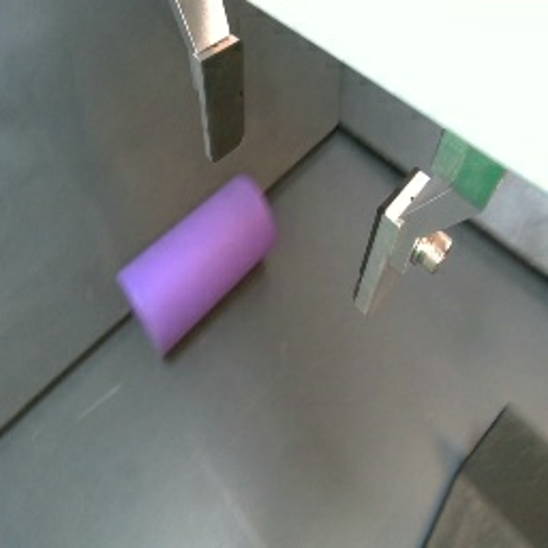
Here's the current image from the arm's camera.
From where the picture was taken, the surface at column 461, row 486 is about 7 inches away.
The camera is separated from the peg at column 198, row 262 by 8 inches.
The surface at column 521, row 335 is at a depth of 9 inches.
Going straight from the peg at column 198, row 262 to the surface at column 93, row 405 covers 4 inches.
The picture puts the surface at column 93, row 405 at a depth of 9 inches.
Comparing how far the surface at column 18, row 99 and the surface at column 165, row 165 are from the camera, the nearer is the surface at column 18, row 99.
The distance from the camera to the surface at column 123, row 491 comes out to 8 inches.
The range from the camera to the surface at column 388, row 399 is 9 inches.
